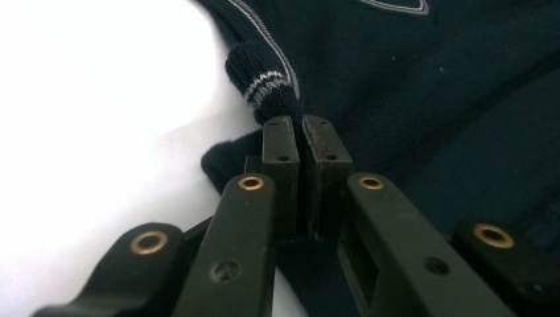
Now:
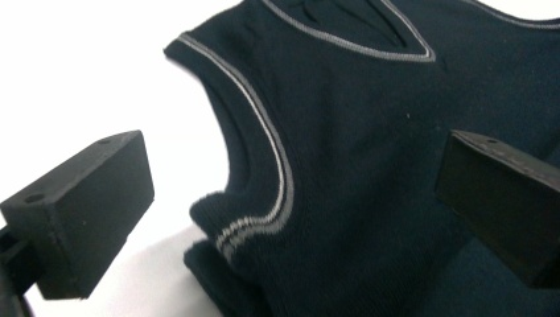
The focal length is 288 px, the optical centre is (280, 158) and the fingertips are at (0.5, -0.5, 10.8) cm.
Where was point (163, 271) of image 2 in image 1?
[183, 154]
